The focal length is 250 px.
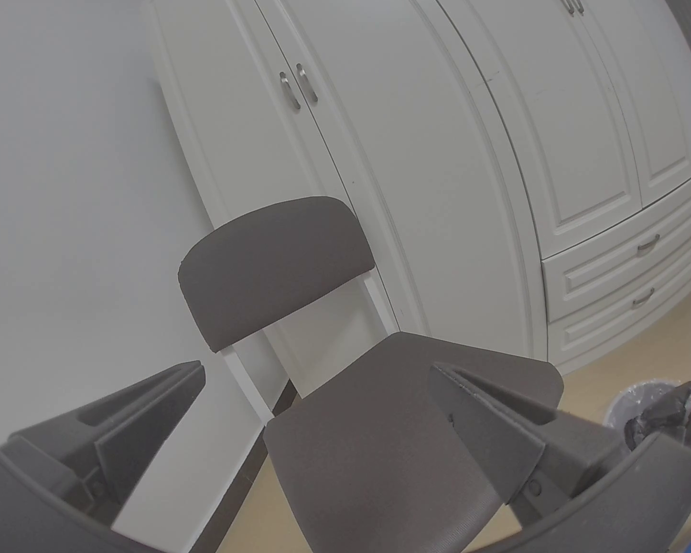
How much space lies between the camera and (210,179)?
1.956 ft

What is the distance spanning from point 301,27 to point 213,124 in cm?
34.9

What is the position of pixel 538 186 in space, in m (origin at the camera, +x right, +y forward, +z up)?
(0.460, 0.481, 0.193)

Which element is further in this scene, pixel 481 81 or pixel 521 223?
pixel 521 223

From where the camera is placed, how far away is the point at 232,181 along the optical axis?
0.591 meters

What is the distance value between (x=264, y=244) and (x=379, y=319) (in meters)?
0.325

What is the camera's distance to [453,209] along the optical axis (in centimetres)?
53.6

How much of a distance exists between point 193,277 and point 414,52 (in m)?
0.657

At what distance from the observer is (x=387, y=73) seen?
44.4cm

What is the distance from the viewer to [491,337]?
637mm

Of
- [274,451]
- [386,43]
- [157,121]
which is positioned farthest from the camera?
[157,121]

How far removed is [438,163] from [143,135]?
101.3cm

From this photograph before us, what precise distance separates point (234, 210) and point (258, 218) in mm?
239

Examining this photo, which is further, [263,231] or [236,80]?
[236,80]

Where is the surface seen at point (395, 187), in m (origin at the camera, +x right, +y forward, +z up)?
(0.117, 0.538, 0.200)

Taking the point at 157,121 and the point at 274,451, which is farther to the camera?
the point at 157,121

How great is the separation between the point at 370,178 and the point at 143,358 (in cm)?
75.1

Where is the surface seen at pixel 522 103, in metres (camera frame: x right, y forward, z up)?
(0.418, 0.419, 0.370)

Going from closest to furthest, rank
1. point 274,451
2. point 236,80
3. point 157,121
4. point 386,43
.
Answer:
point 274,451 → point 386,43 → point 236,80 → point 157,121

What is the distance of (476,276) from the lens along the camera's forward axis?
58.4 cm

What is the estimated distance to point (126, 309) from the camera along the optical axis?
0.514 m

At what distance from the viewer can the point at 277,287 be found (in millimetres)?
444

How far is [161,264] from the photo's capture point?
2.164 feet
